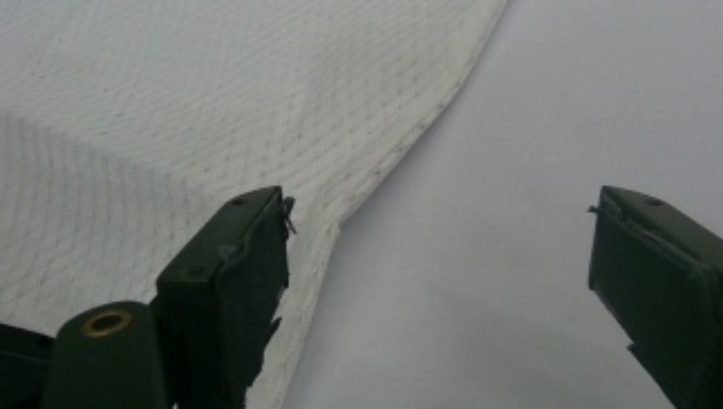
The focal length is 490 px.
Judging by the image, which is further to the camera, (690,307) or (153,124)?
(153,124)

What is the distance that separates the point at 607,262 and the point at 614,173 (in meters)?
0.089

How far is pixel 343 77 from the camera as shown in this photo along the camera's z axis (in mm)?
202

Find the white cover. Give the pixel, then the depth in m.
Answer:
(354,56), 0.206 m

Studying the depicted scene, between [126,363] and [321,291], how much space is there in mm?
102

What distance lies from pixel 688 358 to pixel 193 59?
0.698ft

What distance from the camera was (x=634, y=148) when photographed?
16.9cm

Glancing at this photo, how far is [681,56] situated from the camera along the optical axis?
0.182 m

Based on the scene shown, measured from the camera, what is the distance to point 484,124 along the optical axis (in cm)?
18.3

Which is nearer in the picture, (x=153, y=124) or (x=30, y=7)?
(x=153, y=124)

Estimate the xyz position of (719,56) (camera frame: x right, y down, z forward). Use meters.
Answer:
(0.141, -0.058, 0.179)

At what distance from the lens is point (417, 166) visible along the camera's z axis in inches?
7.05

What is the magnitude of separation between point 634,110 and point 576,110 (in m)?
0.021

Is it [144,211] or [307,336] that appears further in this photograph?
[144,211]

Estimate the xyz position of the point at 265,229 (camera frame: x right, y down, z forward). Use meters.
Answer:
(-0.017, 0.004, 0.090)

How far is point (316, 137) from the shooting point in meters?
0.191

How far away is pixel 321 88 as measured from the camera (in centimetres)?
20.2

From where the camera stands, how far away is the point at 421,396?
0.475 feet
